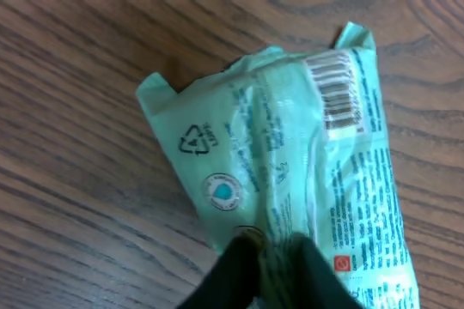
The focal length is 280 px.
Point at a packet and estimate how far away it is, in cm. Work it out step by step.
Location: (283, 163)
Opposite edges: (191, 200), (391, 164)
Span in the image = sqrt((391 - 191)^2 + (200 - 164)^2) = 203 px
Physical span ≈ 6.4 cm
Distance = focal length * physical span / span in the image = 280 * 6.4 / 203 = 8.8 cm
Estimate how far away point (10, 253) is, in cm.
10.5
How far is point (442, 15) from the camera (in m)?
0.115
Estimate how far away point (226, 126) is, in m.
0.081
